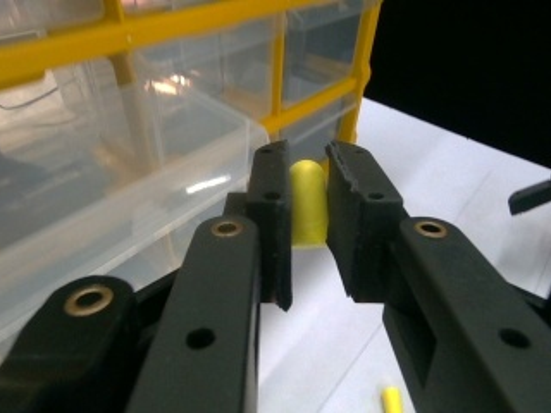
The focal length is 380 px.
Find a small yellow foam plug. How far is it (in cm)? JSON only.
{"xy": [305, 171], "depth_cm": 10.6}
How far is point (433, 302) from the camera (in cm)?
6.4
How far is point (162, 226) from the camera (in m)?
0.132
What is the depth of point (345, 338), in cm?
29.7
